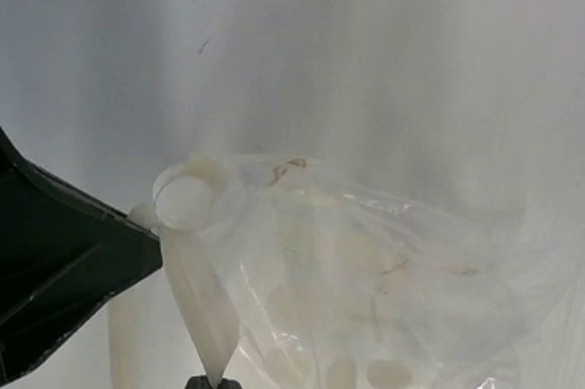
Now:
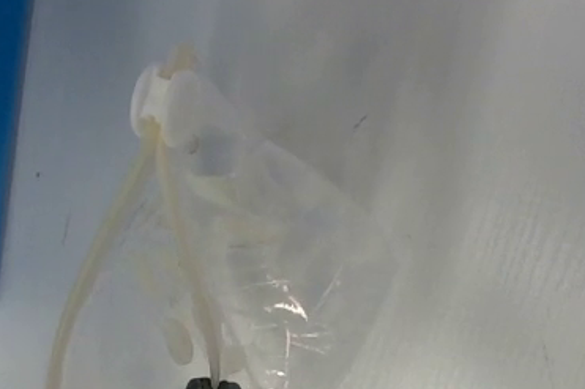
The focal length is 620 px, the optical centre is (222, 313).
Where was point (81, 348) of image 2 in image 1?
out of view
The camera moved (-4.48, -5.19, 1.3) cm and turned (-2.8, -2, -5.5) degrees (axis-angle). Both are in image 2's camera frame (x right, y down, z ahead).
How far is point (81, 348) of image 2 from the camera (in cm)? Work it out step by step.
Match in image 1: out of view, so can't triangulate
Estimated depth ≈ 32.9 cm
